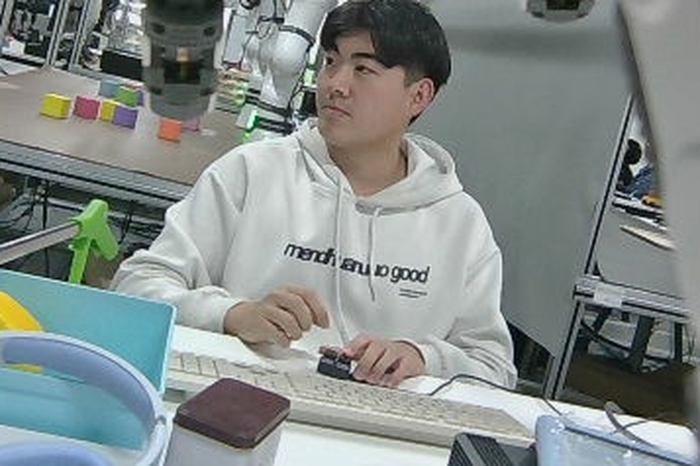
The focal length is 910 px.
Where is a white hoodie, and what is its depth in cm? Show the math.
Position in the image: (402, 261)
Endpoints: (175, 204), (500, 270)
Size in the image = √((500 - 175)² + (270 - 204)²) = 332 px
True size ≈ 54.9 cm
Depth = focal length · true size / size in the image = 910 · 54.9 / 332 = 150.5 cm
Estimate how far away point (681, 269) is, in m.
0.08
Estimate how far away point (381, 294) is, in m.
1.42
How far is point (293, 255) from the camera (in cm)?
141.8
